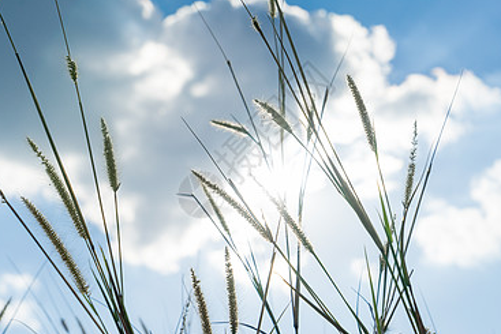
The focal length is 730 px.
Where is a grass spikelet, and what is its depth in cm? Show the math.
Pixel: (60, 191)
Endpoints: (29, 138), (86, 239)
Size in pixels = sqrt((86 - 29)**2 + (239 - 138)**2) = 116 px
True size ~ 11.5 cm
Distance from the camera = focal length * true size / size in pixels = 730 * 11.5 / 116 = 72.4 cm
